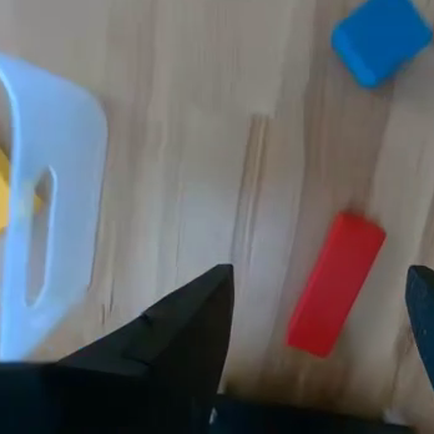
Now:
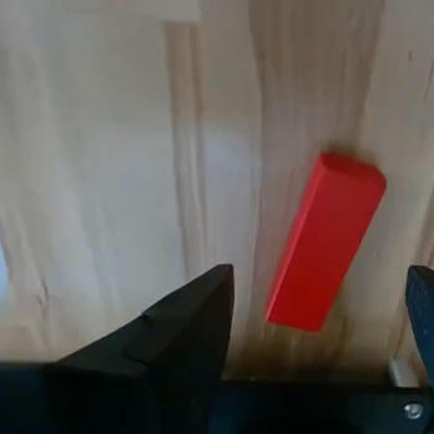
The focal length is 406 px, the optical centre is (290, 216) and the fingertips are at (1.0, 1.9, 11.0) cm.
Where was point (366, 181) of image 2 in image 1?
[370, 234]
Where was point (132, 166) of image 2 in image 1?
[205, 213]
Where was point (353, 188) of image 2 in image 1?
[360, 238]
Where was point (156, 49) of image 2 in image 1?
[241, 131]
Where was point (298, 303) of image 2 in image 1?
[311, 330]
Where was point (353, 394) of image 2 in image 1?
[352, 422]
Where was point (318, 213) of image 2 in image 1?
[333, 255]
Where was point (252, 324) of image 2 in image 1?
[271, 353]
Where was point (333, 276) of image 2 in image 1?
[341, 307]
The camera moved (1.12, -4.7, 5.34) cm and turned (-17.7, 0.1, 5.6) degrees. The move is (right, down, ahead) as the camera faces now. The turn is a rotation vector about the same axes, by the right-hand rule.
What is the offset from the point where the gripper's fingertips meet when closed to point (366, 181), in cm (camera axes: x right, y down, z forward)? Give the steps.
Match in image 1: (370, 234)
Lens distortion: small
With the camera's turn undone = (370, 234) rotated by (17.7, -0.1, -5.6) degrees = (367, 98)
Shift in y = 98 - 181 = -83 px
Pixels from centre = 98 - 216 = -118 px
Depth = (focal length · move down - pixels from centre · move ahead) / shift = (406 · (-4.7) - (-118) · 5.34) / (-83) = (-1908.2 - (-630.12)) / (-83) = -1278.08 / (-83) = 15.4 cm
Right of the camera = (x - centre x) · depth / focal length = (366 - 290) · 15.4 / 406 = 2.9 cm
Down from the camera = (y - centre y) · depth / focal length = (181 - 216) · 15.4 / 406 = -1.3 cm
From the fingertips = (right, down, depth) - fingertips = (2.9, -1.3, 15.4) - (1.0, 1.9, 11.0) = (1.9, -3.2, 4.4) cm
If I closed now, would that point be between the fingertips? no
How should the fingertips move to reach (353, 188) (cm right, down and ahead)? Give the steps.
Match in image 1: (360, 238)
Lens distortion: small
With the camera's turn undone = (360, 238) rotated by (17.7, -0.1, -5.6) degrees = (357, 103)
Shift in y = 103 - 188 = -85 px
Pixels from centre = 103 - 216 = -113 px
Depth = (focal length · move down - pixels from centre · move ahead) / shift = (406 · (-4.7) - (-113) · 5.34) / (-85) = (-1908.2 - (-603.42)) / (-85) = -1304.78 / (-85) = 15.4 cm
Right of the camera = (x - centre x) · depth / focal length = (353 - 290) · 15.4 / 406 = 2.4 cm
Down from the camera = (y - centre y) · depth / focal length = (188 - 216) · 15.4 / 406 = -1.1 cm
From the fingertips = (right, down, depth) - fingertips = (2.4, -1.1, 15.4) - (1.0, 1.9, 11.0) = (1.4, -3.0, 4.4) cm
If I closed now, would that point be between the fingertips? no
